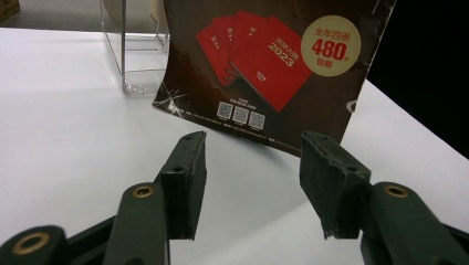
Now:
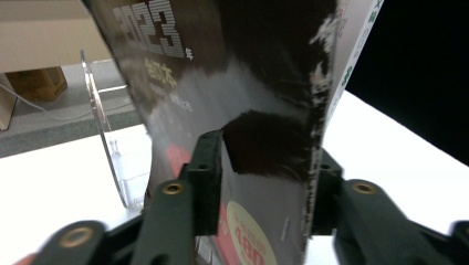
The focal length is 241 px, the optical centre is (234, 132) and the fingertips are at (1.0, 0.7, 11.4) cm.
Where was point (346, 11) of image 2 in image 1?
out of view
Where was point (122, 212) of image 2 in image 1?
[117, 97]
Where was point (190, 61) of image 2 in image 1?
out of view
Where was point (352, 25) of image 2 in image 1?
out of view
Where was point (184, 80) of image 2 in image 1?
out of view
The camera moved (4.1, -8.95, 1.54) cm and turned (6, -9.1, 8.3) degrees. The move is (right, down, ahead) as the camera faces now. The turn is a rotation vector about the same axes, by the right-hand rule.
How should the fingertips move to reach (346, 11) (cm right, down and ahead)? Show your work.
Same point in image 1: out of view, so can't triangulate
Depth by eye ≈ 21.8 cm
Right of the camera ≈ 10.3 cm
Down from the camera ≈ -11.1 cm
Offset = (right, down, depth) - fingertips = (10.3, -11.1, 21.8) - (1.0, 0.7, 11.4) = (9.3, -11.8, 10.4) cm
Between the fingers? no
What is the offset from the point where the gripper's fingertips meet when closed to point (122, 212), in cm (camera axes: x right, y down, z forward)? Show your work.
Same point in image 1: (117, 97)
Lens distortion: small
Corrected for the turn = (117, 97) rotated by (-6, 9.1, -8.3) degrees = (160, 137)
Disparity in y = 137 - 212 = -75 px
Pixels from centre = 137 - 132 = 5 px
Depth = (focal length · move down - pixels from centre · move ahead) / disparity = (241 · (-8.95) - 5 · 1.54) / (-75) = (-2156.95 - 7.7) / (-75) = -2164.65 / (-75) = 28.9 cm
Right of the camera ≈ -13.6 cm
Down from the camera ≈ 9.7 cm
Offset = (right, down, depth) - fingertips = (-13.6, 9.7, 28.9) - (1.0, 0.7, 11.4) = (-14.6, 9.0, 17.5) cm
Between the fingers? no
